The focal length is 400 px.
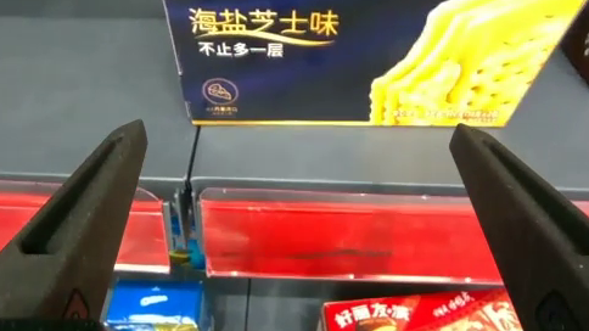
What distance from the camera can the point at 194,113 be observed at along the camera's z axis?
0.197m

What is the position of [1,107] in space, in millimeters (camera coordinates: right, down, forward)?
(-161, -32, 207)

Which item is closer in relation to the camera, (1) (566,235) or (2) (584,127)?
(1) (566,235)

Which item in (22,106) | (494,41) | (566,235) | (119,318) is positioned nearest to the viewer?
(566,235)

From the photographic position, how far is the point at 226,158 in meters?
0.193

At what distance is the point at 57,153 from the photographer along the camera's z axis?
0.629 ft

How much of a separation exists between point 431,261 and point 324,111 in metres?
0.088

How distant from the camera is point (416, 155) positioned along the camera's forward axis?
19.8 cm

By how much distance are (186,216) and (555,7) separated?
18.2cm

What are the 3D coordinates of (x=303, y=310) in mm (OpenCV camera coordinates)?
(11, 191, 534)

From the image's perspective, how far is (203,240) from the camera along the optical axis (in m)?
0.186

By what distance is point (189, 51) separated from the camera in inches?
6.61

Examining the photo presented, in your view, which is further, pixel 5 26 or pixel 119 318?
pixel 119 318

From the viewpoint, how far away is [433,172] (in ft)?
0.631

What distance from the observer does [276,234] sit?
7.30 inches

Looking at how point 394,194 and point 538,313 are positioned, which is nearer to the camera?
point 538,313

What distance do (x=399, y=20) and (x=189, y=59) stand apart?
3.54 inches

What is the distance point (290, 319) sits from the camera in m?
0.528

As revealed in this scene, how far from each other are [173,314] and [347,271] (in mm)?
273

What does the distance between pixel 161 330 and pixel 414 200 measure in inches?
13.32

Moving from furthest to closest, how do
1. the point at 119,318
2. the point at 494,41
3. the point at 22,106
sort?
the point at 119,318 → the point at 22,106 → the point at 494,41

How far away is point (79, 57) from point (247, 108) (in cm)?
11.9

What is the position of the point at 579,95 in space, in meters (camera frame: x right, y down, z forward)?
(0.158, -0.039, 0.226)
